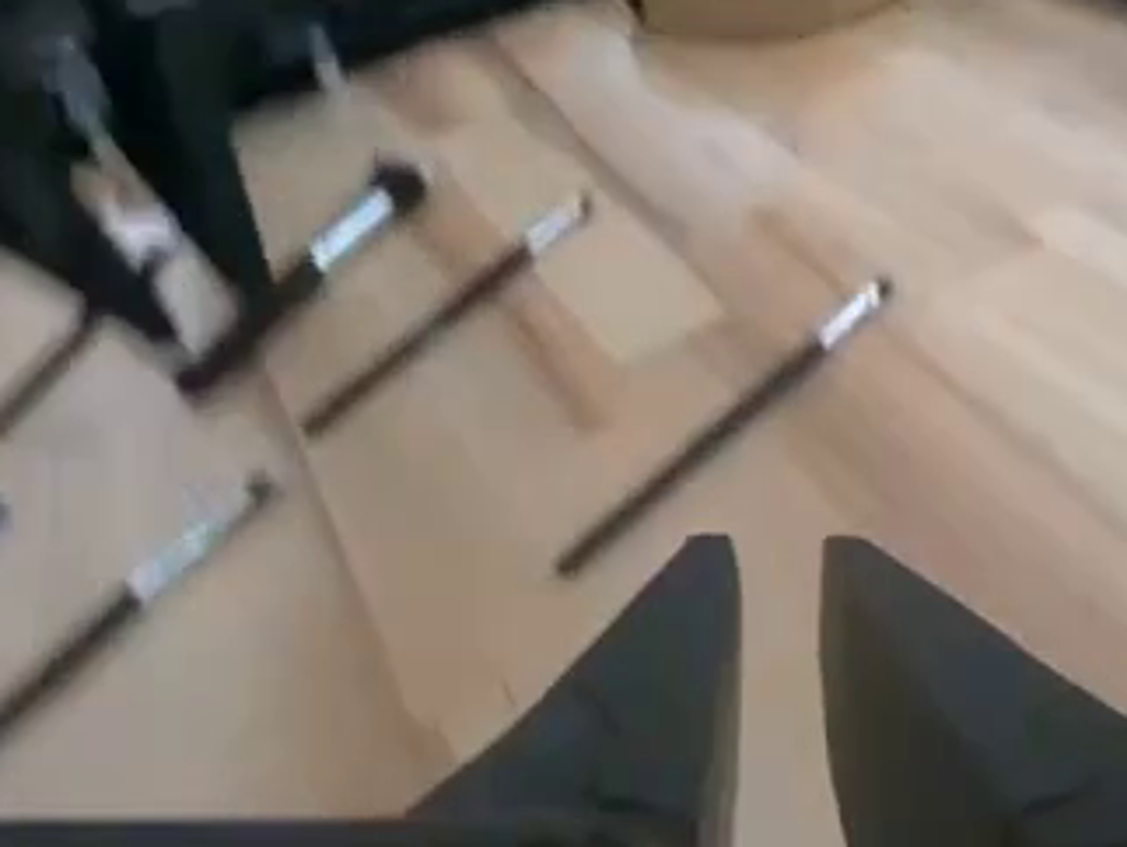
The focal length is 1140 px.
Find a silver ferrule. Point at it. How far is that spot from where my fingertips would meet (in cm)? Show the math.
Where the fingertips would meet: pixel (785, 582), depth: about 10.9 cm
Silver ferrule: pixel (169, 565), depth: about 30.3 cm
Forward = object depth - fingertip depth = 30.3 - 10.9 = 19.4 cm
Right of the fingertips: about -14.5 cm
Down from the fingertips: about 2.9 cm
Distance = sqrt(forward^2 + right^2 + down^2) = sqrt(19.4^2 + (-14.5)^2 + 2.9^2) = 24.4 cm
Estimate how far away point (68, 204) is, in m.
0.247
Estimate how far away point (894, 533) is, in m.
0.274
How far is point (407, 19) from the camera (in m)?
0.565
